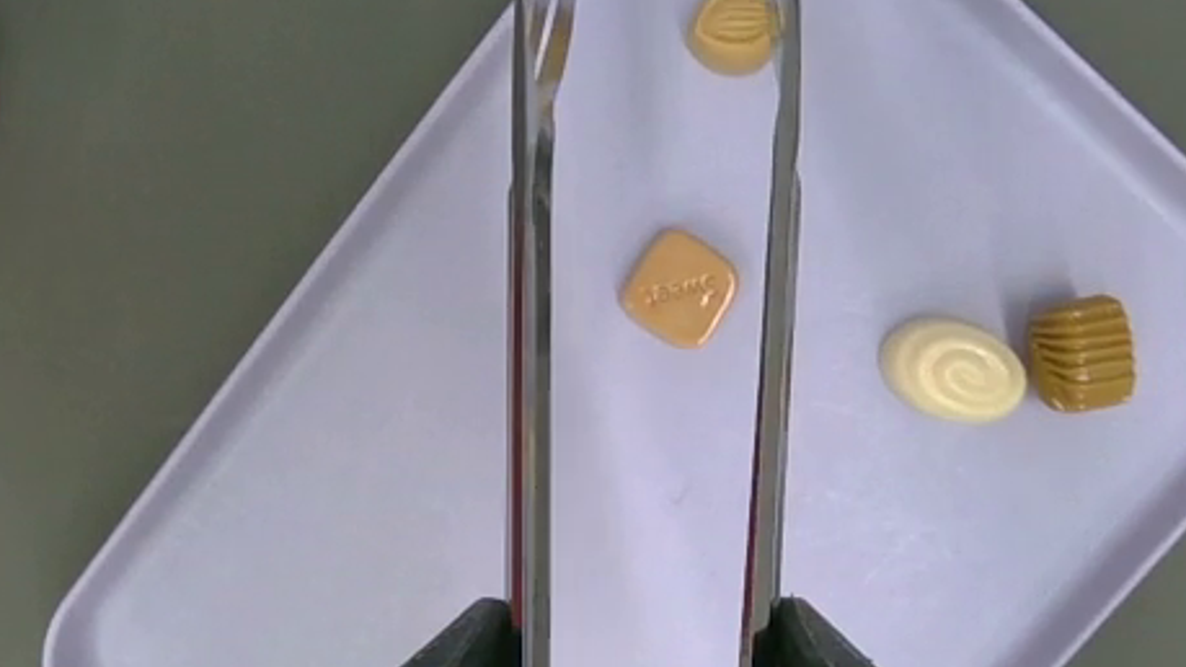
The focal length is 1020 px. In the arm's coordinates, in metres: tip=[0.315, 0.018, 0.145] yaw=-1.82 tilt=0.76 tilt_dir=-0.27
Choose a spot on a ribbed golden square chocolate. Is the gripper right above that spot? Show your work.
Ribbed golden square chocolate: pixel (1081, 352)
Spot straight below the gripper: (638, 499)
Offset right in the picture ≈ 0.111 m
Offset up in the picture ≈ 0.042 m
Picture right, in the arm's axes = (cos(yaw), sin(yaw)) = (cos(-1.82), sin(-1.82)) = (-0.247, -0.969)
Picture up, in the arm's axes = (-sin(yaw), cos(yaw)) = (0.969, -0.247)
Move = offset right × picture right + offset up × picture up = 0.111 × (-0.247, -0.969) + 0.042 × (0.969, -0.247) = (0.013, -0.118) m
Goal = tip + move = (0.315, 0.018) + (0.013, -0.118) = (0.328, -0.100) m
Distance to move = √(0.013² + (-0.118)²) = 0.119 m
Lined up (within 0.02 m)? 0.119 ≥ 0.02, so no
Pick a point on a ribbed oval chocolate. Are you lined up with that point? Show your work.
Ribbed oval chocolate: pixel (737, 27)
Spot straight below the gripper: (638, 499)
Offset right in the picture ≈ 0.024 m
Offset up in the picture ≈ 0.120 m
Picture right, in the arm's axes = (cos(yaw), sin(yaw)) = (cos(-1.82), sin(-1.82)) = (-0.247, -0.969)
Picture up, in the arm's axes = (-sin(yaw), cos(yaw)) = (0.969, -0.247)
Move = offset right × picture right + offset up × picture up = 0.024 × (-0.247, -0.969) + 0.120 × (0.969, -0.247) = (0.110, -0.053) m
Goal = tip + move = (0.315, 0.018) + (0.110, -0.053) = (0.425, -0.035) m
Distance to move = √(0.110² + (-0.053)²) = 0.122 m
Lined up (within 0.02 m)? 0.122 ≥ 0.02, so no
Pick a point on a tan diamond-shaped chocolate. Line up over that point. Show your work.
Tan diamond-shaped chocolate: pixel (680, 288)
Spot straight below the gripper: (638, 499)
Offset right in the picture ≈ 0.010 m
Offset up in the picture ≈ 0.056 m
Picture right, in the arm's axes = (cos(yaw), sin(yaw)) = (cos(-1.82), sin(-1.82)) = (-0.247, -0.969)
Picture up, in the arm's axes = (-sin(yaw), cos(yaw)) = (0.969, -0.247)
Move = offset right × picture right + offset up × picture up = 0.010 × (-0.247, -0.969) + 0.056 × (0.969, -0.247) = (0.052, -0.024) m
Goal = tip + move = (0.315, 0.018) + (0.052, -0.024) = (0.367, -0.006) m
Distance to move = √(0.052² + (-0.024)²) = 0.057 m
Lined up before the move (within 0.02 m)? 0.057 ≥ 0.02, so no
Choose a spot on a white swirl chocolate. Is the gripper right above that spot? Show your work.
White swirl chocolate: pixel (952, 365)
Spot straight below the gripper: (638, 499)
Offset right in the picture ≈ 0.082 m
Offset up in the picture ≈ 0.037 m
Picture right, in the arm's axes = (cos(yaw), sin(yaw)) = (cos(-1.82), sin(-1.82)) = (-0.247, -0.969)
Picture up, in the arm's axes = (-sin(yaw), cos(yaw)) = (0.969, -0.247)
Move = offset right × picture right + offset up × picture up = 0.082 × (-0.247, -0.969) + 0.037 × (0.969, -0.247) = (0.016, -0.089) m
Goal = tip + move = (0.315, 0.018) + (0.016, -0.089) = (0.331, -0.071) m
Distance to move = √(0.016² + (-0.089)²) = 0.090 m
Lined up (within 0.02 m)? 0.090 ≥ 0.02, so no
